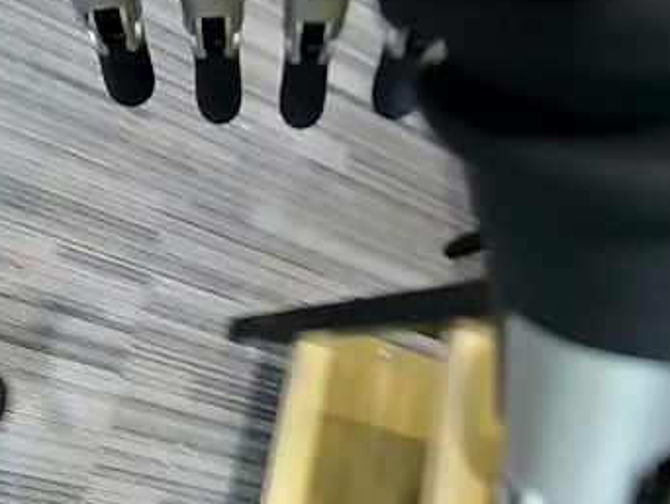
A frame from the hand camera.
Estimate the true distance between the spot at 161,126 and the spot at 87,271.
It's about 0.165m.
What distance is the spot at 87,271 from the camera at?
The spot at 87,271 sits about 0.552m away.
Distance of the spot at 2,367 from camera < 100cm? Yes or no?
yes
